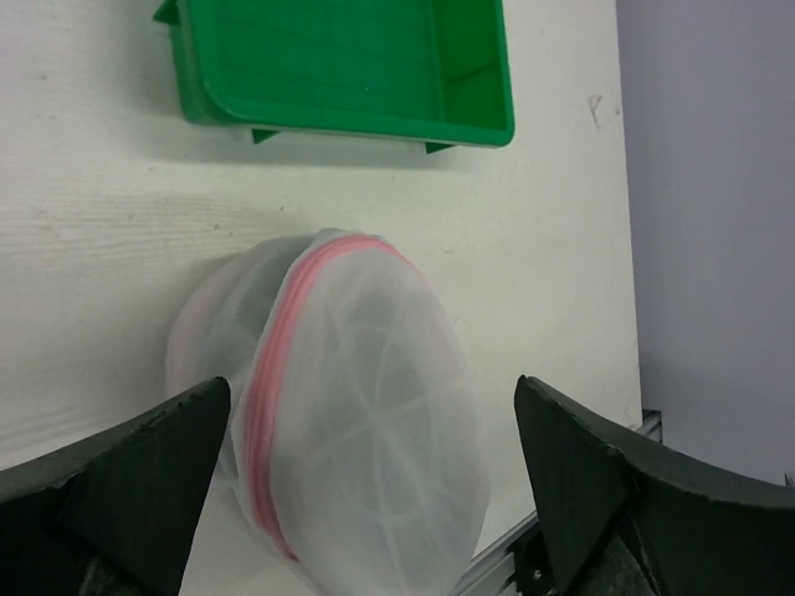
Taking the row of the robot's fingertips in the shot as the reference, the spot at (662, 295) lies above it.
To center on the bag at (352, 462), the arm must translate left.
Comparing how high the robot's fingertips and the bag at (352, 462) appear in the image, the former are higher.
